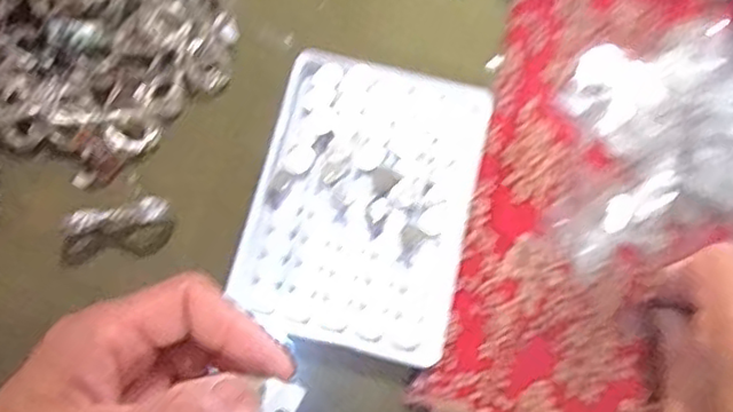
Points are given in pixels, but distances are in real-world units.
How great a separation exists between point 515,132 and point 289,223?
4.48 inches

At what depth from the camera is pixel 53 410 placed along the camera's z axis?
219 mm

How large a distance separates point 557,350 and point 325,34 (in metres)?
0.190

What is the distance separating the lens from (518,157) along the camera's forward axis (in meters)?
0.312

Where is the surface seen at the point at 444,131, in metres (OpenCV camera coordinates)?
(0.036, -0.034, 0.310)

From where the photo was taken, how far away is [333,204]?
11.93 inches

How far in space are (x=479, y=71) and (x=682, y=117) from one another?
0.321 feet

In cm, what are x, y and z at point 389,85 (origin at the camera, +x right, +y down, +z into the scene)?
(1.1, -5.7, 31.7)

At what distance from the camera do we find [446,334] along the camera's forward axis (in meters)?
0.288

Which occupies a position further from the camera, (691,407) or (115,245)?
(115,245)

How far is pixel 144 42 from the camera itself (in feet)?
1.052

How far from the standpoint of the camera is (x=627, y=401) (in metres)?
0.283

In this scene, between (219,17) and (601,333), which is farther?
(219,17)

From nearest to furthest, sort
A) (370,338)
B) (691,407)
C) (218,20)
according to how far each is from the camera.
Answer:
1. (691,407)
2. (370,338)
3. (218,20)

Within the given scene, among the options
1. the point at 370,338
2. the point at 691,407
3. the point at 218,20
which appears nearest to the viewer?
the point at 691,407

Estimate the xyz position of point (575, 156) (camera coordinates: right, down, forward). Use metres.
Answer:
(0.097, -0.023, 0.311)

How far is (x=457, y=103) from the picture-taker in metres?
0.315

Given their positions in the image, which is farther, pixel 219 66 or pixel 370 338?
pixel 219 66

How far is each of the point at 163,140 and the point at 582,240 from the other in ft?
0.655

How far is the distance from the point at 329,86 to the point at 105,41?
106mm

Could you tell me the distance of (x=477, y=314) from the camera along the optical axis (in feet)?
0.962

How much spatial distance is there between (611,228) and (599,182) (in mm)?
22

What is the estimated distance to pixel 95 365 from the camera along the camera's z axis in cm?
22.8
